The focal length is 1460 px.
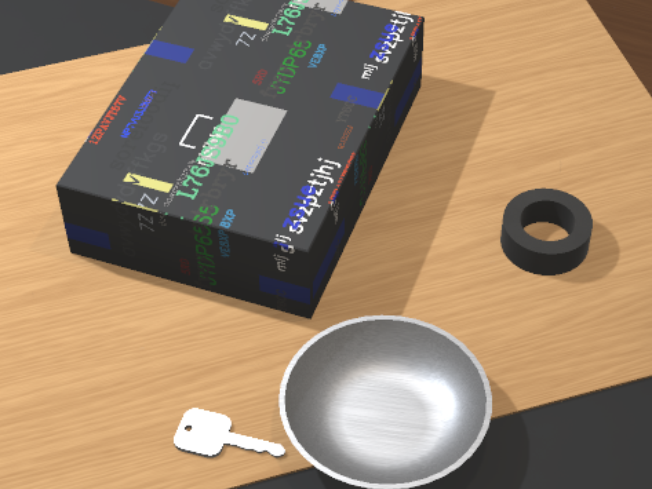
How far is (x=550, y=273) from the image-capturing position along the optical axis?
84.6 cm

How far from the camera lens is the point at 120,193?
0.813 metres

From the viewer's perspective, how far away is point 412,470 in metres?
0.753

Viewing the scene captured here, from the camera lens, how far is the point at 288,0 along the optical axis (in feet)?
3.029

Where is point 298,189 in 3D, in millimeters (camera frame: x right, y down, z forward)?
(-15, -31, 814)

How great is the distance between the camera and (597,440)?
2.537ft

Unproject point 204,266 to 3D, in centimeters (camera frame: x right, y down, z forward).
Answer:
(-6.9, 1.3, 82.6)

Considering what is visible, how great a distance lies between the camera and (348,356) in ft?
2.616

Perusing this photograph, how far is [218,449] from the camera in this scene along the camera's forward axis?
767mm

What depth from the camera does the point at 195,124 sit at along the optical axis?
2.787ft

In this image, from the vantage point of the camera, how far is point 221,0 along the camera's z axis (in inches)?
36.38

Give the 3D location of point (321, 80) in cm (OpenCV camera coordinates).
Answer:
(-0.2, -9.8, 87.3)
